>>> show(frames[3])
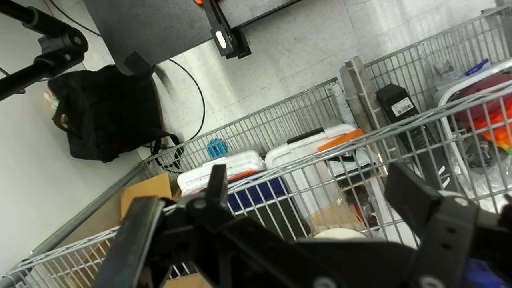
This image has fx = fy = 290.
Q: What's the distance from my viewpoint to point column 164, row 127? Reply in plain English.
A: The camera sees point column 164, row 127 at a depth of 124.2 cm.
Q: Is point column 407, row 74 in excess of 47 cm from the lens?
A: yes
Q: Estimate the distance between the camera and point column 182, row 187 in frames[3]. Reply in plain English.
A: Judging by eye, point column 182, row 187 in frames[3] is 96.6 cm from the camera.
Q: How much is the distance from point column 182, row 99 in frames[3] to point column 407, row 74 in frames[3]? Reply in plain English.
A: The segment joining point column 182, row 99 in frames[3] and point column 407, row 74 in frames[3] has a length of 82.7 cm.
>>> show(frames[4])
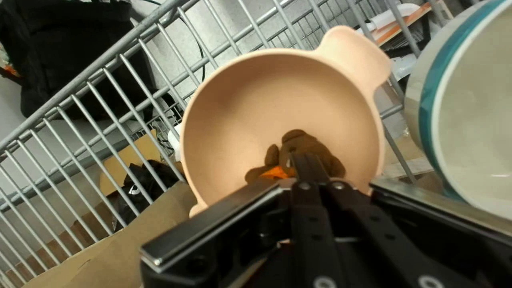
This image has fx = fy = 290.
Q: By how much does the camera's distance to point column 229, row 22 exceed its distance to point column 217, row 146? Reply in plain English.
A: Point column 229, row 22 sits deeper in the scene than point column 217, row 146, by 69.3 cm.
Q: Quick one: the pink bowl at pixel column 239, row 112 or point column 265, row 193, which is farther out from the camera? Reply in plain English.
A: Of point column 265, row 193 and the pink bowl at pixel column 239, row 112, the more remote from the camera is the pink bowl at pixel column 239, row 112.
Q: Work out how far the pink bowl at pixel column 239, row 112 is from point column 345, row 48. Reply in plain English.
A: A straight line from the pink bowl at pixel column 239, row 112 to point column 345, row 48 would be 7.7 cm long.
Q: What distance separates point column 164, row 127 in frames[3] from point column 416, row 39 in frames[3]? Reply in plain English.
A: The 3D distance between point column 164, row 127 in frames[3] and point column 416, row 39 in frames[3] comes to 101.2 cm.
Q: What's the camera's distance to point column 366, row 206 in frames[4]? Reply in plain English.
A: The estimated depth of point column 366, row 206 in frames[4] from the camera is 10.4 cm.
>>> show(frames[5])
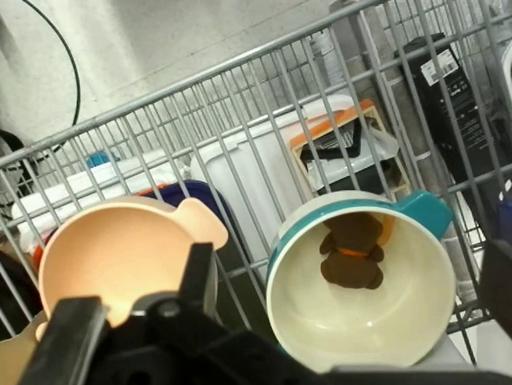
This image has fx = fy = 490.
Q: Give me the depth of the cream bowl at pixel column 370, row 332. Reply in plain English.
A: The cream bowl at pixel column 370, row 332 sits 36.2 cm from the camera.
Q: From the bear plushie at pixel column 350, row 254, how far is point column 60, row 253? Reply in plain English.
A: As the crow flies, the bear plushie at pixel column 350, row 254 to point column 60, row 253 is 20.2 cm.
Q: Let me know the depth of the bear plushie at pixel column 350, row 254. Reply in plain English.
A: The bear plushie at pixel column 350, row 254 appears at a camera distance of 34.7 cm.
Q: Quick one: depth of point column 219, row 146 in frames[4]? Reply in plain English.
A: Relative to the camera, point column 219, row 146 in frames[4] sits at a depth of 20.1 cm.
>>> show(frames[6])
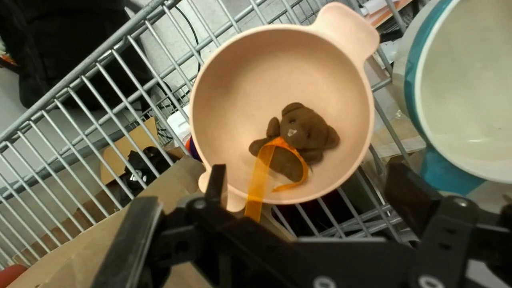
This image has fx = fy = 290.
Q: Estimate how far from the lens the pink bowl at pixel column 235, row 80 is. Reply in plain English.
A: Along the camera's viewing axis, the pink bowl at pixel column 235, row 80 is 21.1 cm out.
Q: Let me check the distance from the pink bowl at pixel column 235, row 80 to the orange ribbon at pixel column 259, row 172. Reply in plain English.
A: Between the pink bowl at pixel column 235, row 80 and the orange ribbon at pixel column 259, row 172, the distance is 6.8 cm.
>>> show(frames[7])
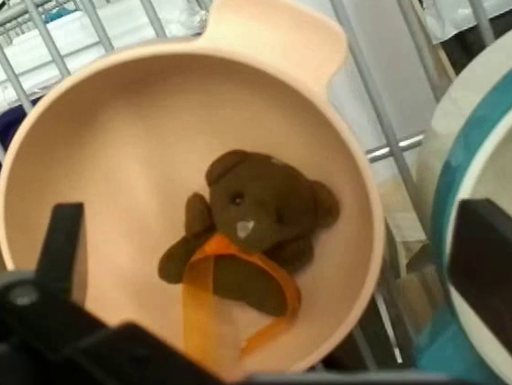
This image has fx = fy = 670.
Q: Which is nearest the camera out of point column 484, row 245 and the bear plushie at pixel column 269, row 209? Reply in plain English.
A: Out of point column 484, row 245 and the bear plushie at pixel column 269, row 209, closest to the camera is point column 484, row 245.
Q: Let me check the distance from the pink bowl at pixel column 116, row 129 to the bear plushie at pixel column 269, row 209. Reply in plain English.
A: In the real scene, the pink bowl at pixel column 116, row 129 and the bear plushie at pixel column 269, row 209 are separated by 5.7 cm, point to point.
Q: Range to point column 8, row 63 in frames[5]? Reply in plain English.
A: Point column 8, row 63 in frames[5] lies at roughly 104.4 cm from the camera.
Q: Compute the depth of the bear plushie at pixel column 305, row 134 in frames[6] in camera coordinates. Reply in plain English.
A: Measured from the camera, the bear plushie at pixel column 305, row 134 in frames[6] is 20.2 cm away.
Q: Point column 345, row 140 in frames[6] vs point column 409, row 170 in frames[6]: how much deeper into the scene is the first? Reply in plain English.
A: How much farther point column 345, row 140 in frames[6] is than point column 409, row 170 in frames[6] from the camera: 5.3 cm.
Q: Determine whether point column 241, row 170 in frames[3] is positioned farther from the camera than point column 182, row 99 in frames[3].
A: no
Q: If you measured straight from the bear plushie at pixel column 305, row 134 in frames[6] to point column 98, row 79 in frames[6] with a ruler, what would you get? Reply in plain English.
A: Straight-line distance, the bear plushie at pixel column 305, row 134 in frames[6] to point column 98, row 79 in frames[6]: 69.1 cm.
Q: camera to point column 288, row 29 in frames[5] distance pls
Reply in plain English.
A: From the lens, point column 288, row 29 in frames[5] is about 101.9 cm away.
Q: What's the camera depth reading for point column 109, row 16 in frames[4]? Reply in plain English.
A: Point column 109, row 16 in frames[4] sits 74.8 cm from the camera.
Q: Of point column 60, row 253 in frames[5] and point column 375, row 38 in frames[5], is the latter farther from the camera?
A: yes
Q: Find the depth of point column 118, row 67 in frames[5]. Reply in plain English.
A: From the lens, point column 118, row 67 in frames[5] is about 104.2 cm away.
